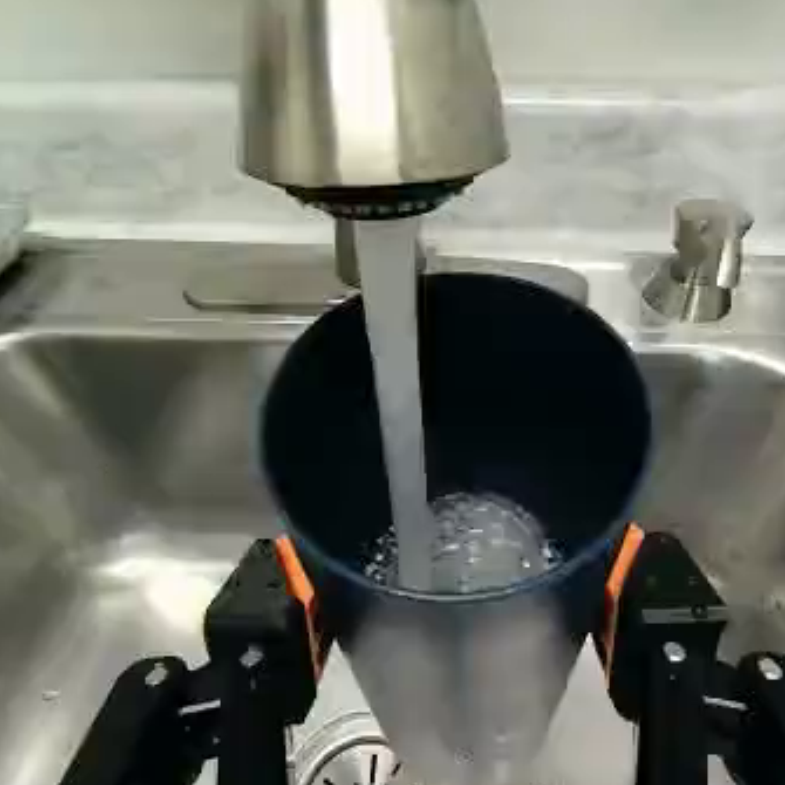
[request] the soap pump at (704,263), width
[A] 0.8 inches
[B] 3.0 inches
[C] 1.6 inches
[reply] [C] 1.6 inches
[request] distance camera the steel sink at (38,530)
[A] 25.1 inches
[B] 9.9 inches
[C] 15.7 inches
[reply] [C] 15.7 inches
[request] Compute the depth of the faucet at (369,36) in camera coordinates.
[A] 3.6 inches
[B] 5.3 inches
[reply] [A] 3.6 inches
[request] Say the depth of the soap pump at (704,263).
[A] 12.9 inches
[B] 7.4 inches
[C] 4.2 inches
[reply] [A] 12.9 inches
